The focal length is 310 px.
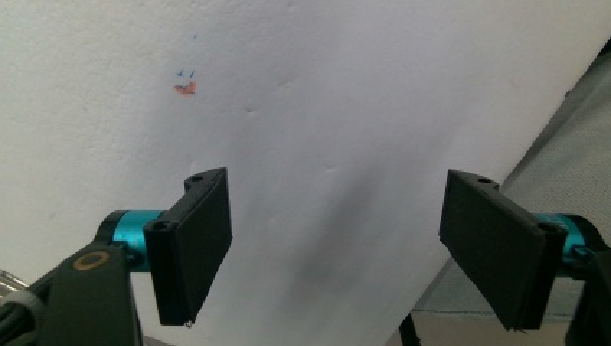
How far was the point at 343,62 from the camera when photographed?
0.13m

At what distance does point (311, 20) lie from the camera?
0.12m

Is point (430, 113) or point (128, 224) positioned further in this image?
point (430, 113)

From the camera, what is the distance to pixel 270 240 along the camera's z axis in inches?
5.74

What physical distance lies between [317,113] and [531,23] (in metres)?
0.09

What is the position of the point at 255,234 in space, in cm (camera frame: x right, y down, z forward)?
(-2.3, 2.8, 14.5)

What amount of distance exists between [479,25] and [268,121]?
0.300 ft

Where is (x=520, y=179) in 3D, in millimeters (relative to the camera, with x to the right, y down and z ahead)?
(105, 3, 151)

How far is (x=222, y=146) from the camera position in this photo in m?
0.14

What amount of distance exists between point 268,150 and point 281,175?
1.2 centimetres

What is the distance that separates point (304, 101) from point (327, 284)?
0.09 meters

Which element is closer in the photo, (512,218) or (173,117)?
(512,218)

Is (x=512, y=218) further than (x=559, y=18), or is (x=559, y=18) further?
(x=559, y=18)

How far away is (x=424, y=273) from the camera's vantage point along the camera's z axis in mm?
146

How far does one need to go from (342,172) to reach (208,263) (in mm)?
72

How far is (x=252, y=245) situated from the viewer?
0.482 ft

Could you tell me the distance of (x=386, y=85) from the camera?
0.13 m

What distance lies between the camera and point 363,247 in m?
0.14

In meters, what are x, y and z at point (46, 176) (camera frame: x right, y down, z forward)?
(-0.120, 0.002, 0.144)

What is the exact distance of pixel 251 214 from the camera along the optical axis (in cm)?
14.3

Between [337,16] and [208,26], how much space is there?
0.05 meters
